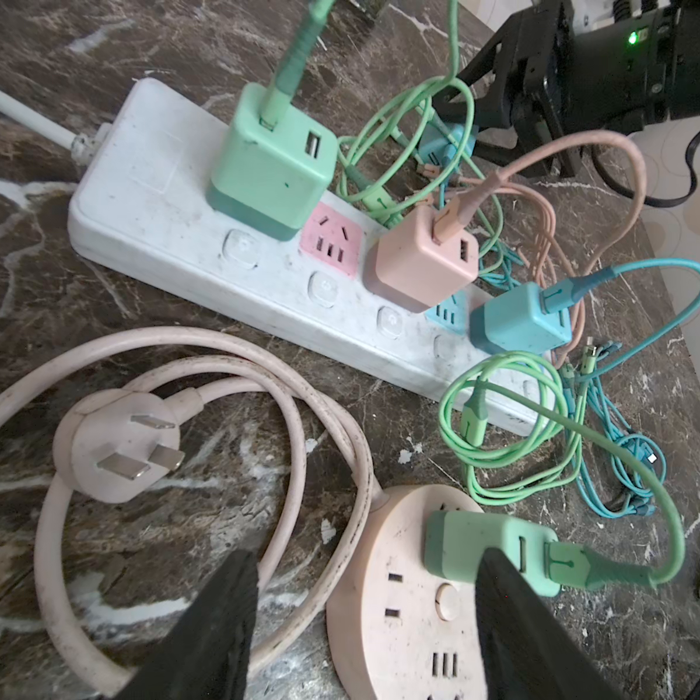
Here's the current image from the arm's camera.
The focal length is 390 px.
- If the true camera distance of the pink three-prong plug were mistakenly recorded as the distance of the free pink socket, would the recorded value for the free pink socket be too high or too low?
- Too low.
- Turned a quarter turn counterclockwise, would the white power strip sit above the free pink socket in the picture?
- No.
- In this photo, which way should my eyes move to go from the white power strip to the free pink socket, right or left?
- Right.
- Stretching a string straight from the camera to each, which of the pink three-prong plug or the free pink socket needs more string?
- The free pink socket.
- If a cloth were dragged sideways across the view toward the right, which would be the final one it met, the pink three-prong plug or the round pink socket hub?
- The round pink socket hub.
- If motion from the round pink socket hub's position to the pink three-prong plug's position continued one more equal step, would it end up to the left or right of the pink three-prong plug?
- Left.
